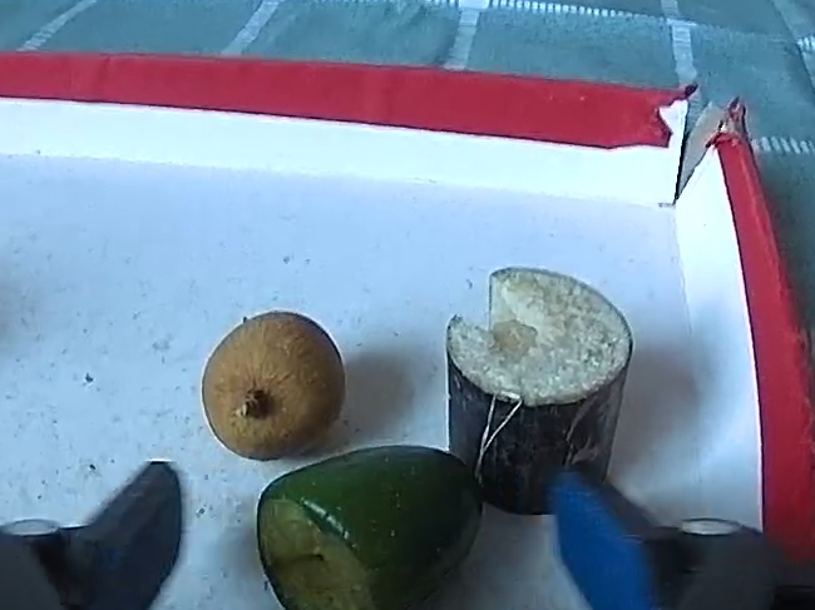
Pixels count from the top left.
the brown fruit near column 272, row 386 how wide
Measure in millimeters. Leave out the unit.
Answer: 29
What distance separates the brown fruit near column 272, row 386 from the green chunk near column 356, row 539? Measure in millimeters. Leave out the unit.
Answer: 44
What's the depth of the tray in this frame? Measure in millimeters. Leave out the unit.
Answer: 254
